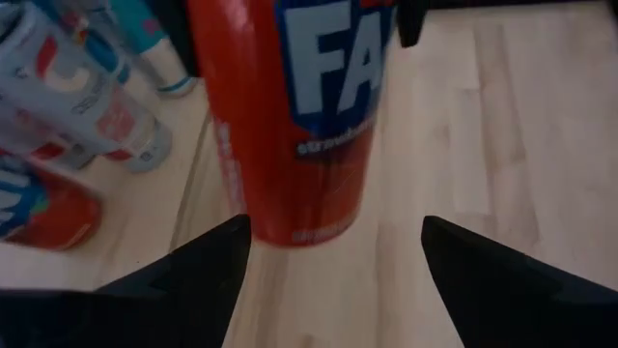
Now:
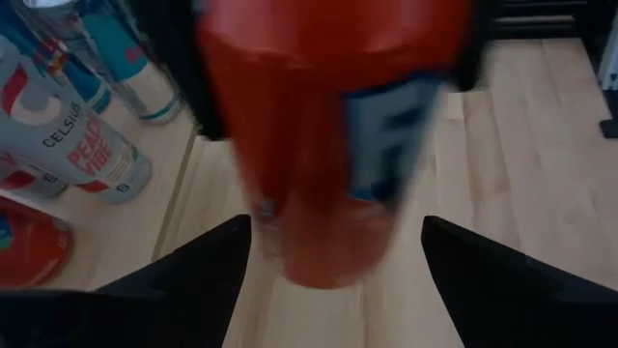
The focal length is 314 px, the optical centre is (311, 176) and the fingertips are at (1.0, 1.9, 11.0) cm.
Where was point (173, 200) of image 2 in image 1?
[193, 168]
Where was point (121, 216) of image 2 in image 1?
[145, 184]
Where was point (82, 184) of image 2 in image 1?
[109, 152]
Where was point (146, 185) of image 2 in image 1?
[168, 154]
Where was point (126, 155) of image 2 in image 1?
[147, 124]
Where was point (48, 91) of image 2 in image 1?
[77, 60]
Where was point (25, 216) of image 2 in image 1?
[59, 183]
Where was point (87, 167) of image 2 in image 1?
[113, 135]
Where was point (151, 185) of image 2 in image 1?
[172, 154]
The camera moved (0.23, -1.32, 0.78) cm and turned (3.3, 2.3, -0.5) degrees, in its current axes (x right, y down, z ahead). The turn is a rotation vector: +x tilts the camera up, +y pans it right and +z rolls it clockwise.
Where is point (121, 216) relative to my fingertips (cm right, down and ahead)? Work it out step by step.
Match in image 1: (145, 184)
Lens distortion: small
Without the rotation = (145, 184) rotated by (-3.3, -2.3, 0.5) degrees = (128, 201)
Shift in y = 201 - 216 = -15 px
Pixels from centre = 201 - 176 = 25 px
Depth = (focal length * move down - pixels from centre * move ahead) / shift = (314 * (-1.32) - 25 * 0.78) / (-15) = (-414.48 - 19.5) / (-15) = -433.98 / (-15) = 28.9 cm
Right of the camera: about -17.7 cm
Down from the camera: about 3.6 cm
From the fingertips = (right, down, depth) - fingertips = (-17.7, 3.6, 28.9) - (1.0, 1.9, 11.0) = (-18.7, 1.7, 17.9) cm
Between the fingers? no
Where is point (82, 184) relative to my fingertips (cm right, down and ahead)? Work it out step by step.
Match in image 1: (109, 152)
Lens distortion: small
Without the rotation = (109, 152) rotated by (-3.3, -2.3, 0.5) degrees = (91, 168)
Shift in y = 168 - 184 = -16 px
Pixels from centre = 168 - 176 = -8 px
Depth = (focal length * move down - pixels from centre * move ahead) / shift = (314 * (-1.32) - (-8) * 0.78) / (-16) = (-414.48 - (-6.24)) / (-16) = -408.24 / (-16) = 25.5 cm
Right of the camera: about -18.8 cm
Down from the camera: about 0.6 cm
From the fingertips = (right, down, depth) - fingertips = (-18.8, 0.6, 25.5) - (1.0, 1.9, 11.0) = (-19.8, -1.3, 14.5) cm
Between the fingers? no
